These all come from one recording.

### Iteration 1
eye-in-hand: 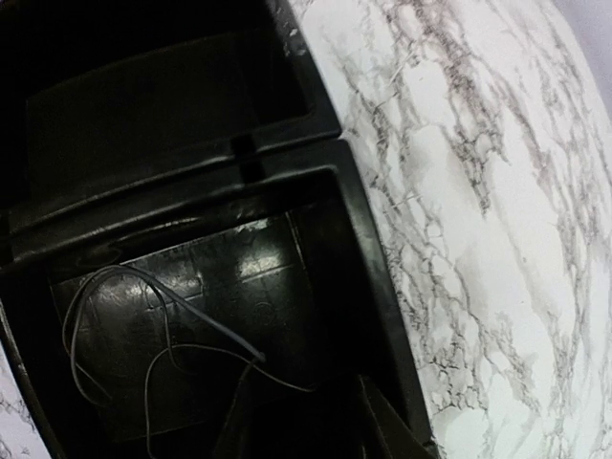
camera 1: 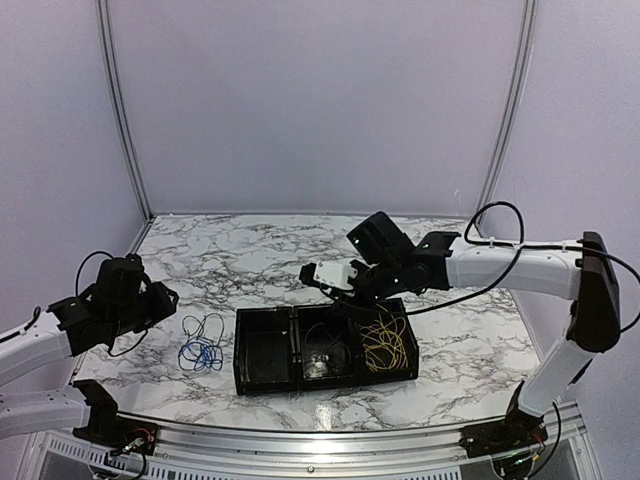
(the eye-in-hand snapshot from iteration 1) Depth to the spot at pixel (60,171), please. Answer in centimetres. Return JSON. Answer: {"estimate_cm": 15.2}

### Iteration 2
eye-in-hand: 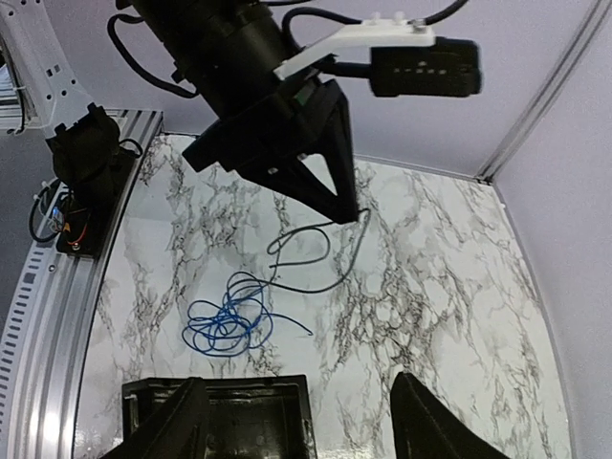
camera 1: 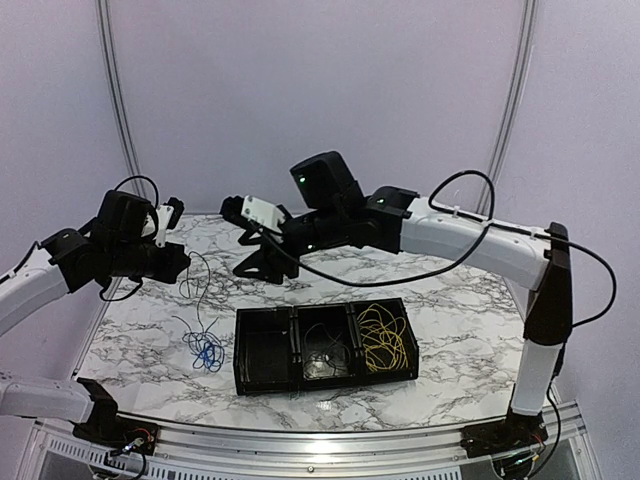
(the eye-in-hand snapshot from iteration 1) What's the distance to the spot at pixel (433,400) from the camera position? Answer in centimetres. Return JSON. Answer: {"estimate_cm": 18.9}
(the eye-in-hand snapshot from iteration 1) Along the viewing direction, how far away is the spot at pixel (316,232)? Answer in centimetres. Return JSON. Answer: {"estimate_cm": 14.3}
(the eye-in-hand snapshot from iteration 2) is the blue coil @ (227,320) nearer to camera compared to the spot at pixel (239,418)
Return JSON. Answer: {"estimate": false}
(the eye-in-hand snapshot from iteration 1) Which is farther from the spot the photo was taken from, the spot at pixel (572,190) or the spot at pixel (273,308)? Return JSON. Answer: {"estimate": "spot at pixel (572,190)"}
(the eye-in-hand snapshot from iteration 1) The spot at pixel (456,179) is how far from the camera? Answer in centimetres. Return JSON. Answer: {"estimate_cm": 21.0}
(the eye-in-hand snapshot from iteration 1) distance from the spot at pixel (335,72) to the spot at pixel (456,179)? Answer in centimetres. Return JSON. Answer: {"estimate_cm": 11.0}
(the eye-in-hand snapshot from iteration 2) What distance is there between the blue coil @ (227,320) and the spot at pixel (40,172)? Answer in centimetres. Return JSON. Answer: {"estimate_cm": 40.4}
